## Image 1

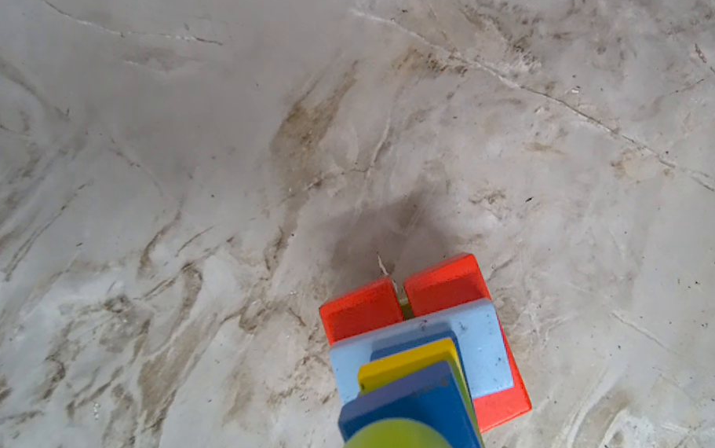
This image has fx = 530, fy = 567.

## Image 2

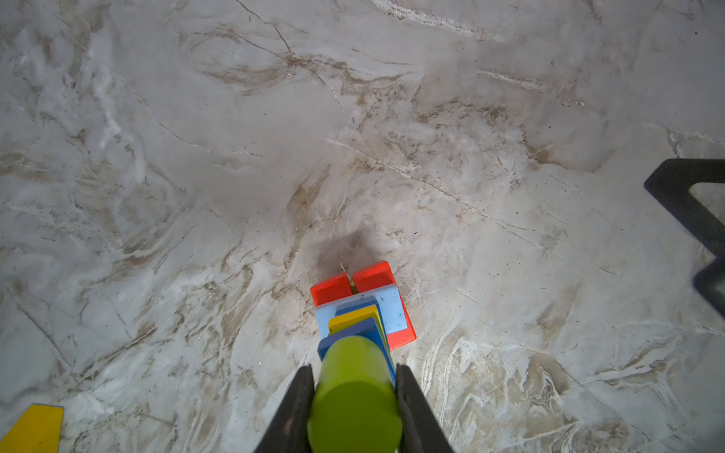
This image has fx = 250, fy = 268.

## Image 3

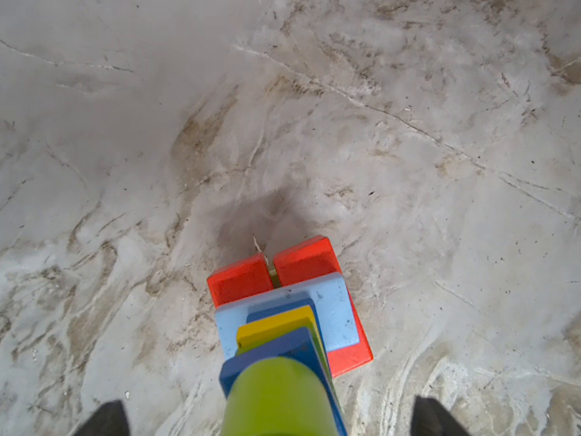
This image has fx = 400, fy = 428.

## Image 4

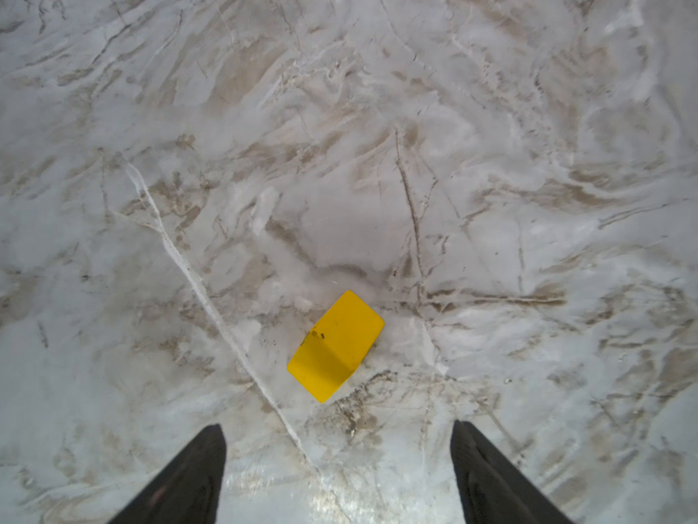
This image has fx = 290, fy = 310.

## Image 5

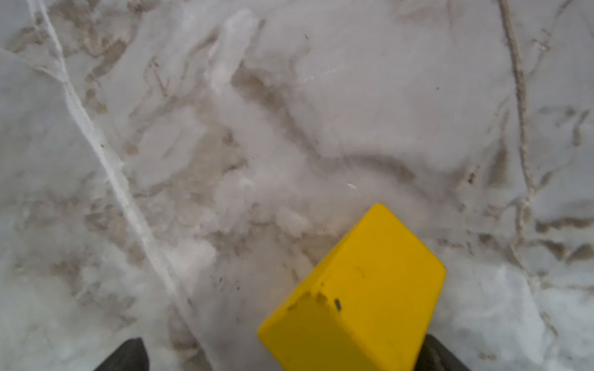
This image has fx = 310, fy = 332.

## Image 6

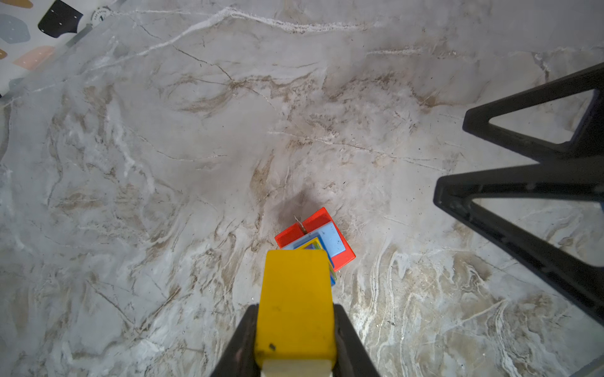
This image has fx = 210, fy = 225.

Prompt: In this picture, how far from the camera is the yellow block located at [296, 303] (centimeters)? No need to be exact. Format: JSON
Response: {"value_cm": 9}

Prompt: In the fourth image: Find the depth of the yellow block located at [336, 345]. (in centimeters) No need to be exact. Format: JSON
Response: {"value_cm": 15}

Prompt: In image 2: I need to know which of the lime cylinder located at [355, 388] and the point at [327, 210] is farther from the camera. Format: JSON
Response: {"value": "point at [327, 210]"}

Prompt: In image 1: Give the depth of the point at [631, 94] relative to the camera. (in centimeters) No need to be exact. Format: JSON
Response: {"value_cm": 24}

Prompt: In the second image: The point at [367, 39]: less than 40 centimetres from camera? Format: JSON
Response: {"value": true}

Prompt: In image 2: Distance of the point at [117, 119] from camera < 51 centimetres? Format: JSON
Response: {"value": true}

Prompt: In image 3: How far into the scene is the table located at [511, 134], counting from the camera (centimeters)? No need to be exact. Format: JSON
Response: {"value_cm": 25}

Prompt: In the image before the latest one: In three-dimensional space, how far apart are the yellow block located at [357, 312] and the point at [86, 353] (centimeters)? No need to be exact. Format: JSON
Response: {"value_cm": 10}

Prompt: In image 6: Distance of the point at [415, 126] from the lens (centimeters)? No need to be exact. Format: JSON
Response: {"value_cm": 27}

